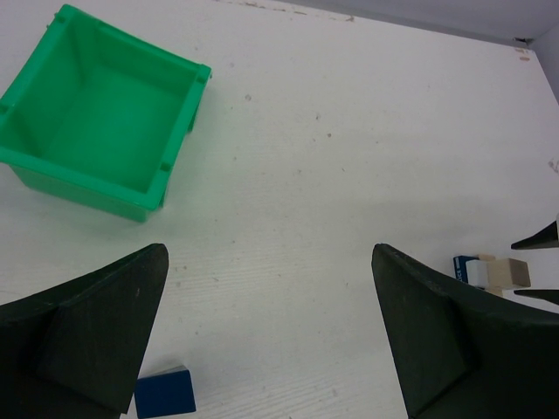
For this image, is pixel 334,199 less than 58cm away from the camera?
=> yep
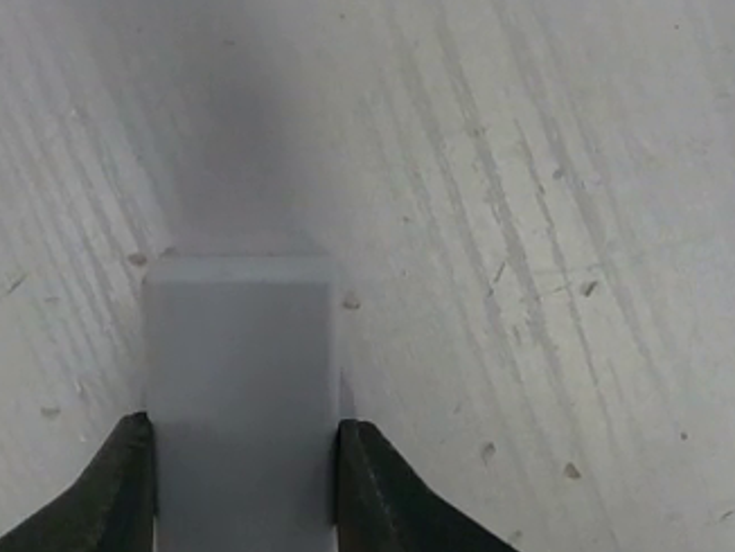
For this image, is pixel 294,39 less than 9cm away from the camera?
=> nope
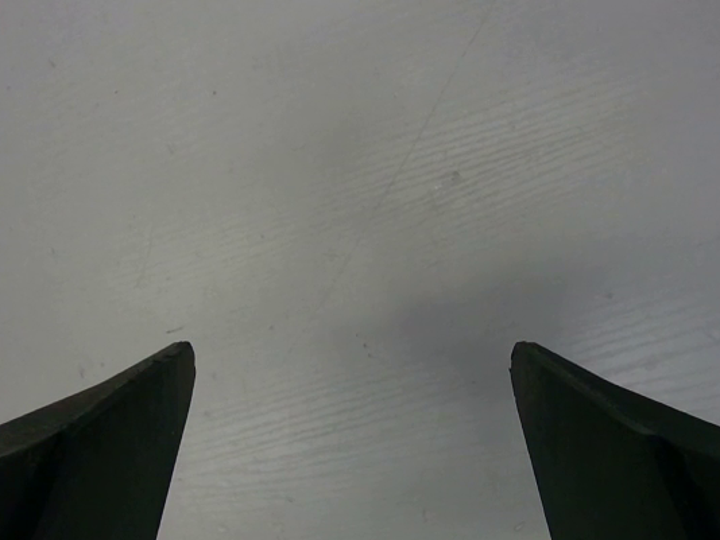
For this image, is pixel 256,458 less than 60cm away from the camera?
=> yep
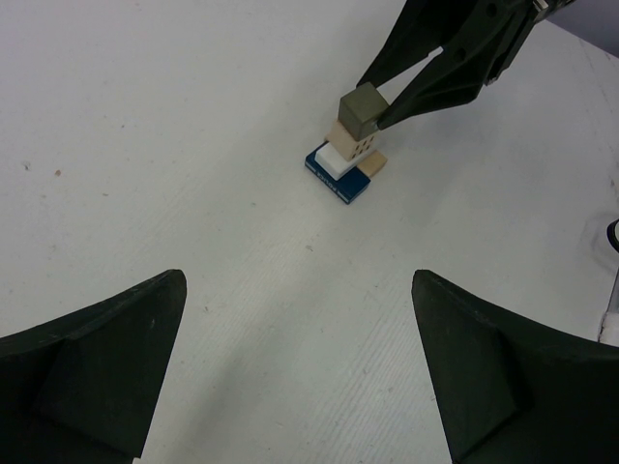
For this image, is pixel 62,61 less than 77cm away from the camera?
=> yep
